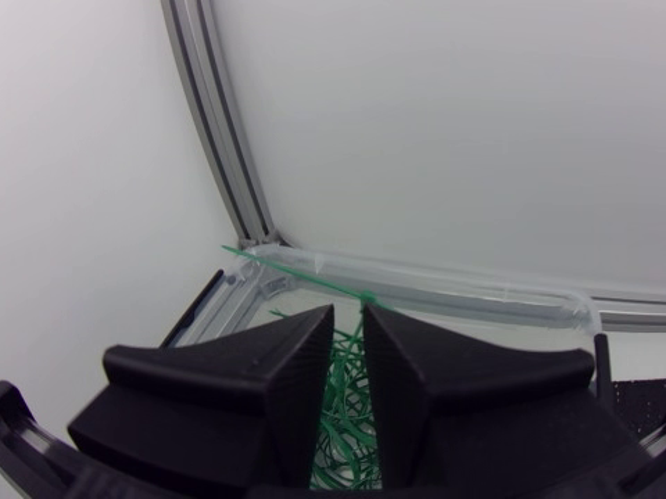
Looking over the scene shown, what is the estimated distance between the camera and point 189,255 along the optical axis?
0.365 metres

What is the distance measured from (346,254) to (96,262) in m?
0.326

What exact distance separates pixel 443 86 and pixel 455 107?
0.078 feet

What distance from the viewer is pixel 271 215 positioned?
46.0 centimetres

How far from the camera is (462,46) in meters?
0.217

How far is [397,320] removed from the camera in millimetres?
79

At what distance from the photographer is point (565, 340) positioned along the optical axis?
308mm

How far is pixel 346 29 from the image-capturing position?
24.6cm

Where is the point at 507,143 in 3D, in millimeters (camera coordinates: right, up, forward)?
(170, 101, 260)

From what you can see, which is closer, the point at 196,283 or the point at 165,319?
the point at 165,319

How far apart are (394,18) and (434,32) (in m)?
0.039

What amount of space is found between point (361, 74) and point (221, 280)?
0.764ft

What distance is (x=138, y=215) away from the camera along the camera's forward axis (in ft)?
0.941

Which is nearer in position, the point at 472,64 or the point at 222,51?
the point at 472,64

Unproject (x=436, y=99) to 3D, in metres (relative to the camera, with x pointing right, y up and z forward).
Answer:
(0.097, 0.142, 0.262)

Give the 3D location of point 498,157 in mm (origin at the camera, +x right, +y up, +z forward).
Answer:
(166, 90, 274)

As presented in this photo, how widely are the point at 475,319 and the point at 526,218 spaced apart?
0.145 meters

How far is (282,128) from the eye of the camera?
0.354 meters

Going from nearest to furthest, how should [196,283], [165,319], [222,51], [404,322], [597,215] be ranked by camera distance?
[404,322] < [597,215] < [222,51] < [165,319] < [196,283]

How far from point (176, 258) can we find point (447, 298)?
33.4cm

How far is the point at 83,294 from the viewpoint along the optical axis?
23.5cm

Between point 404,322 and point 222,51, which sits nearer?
point 404,322

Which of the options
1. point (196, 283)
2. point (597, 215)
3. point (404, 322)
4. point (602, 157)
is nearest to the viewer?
point (404, 322)
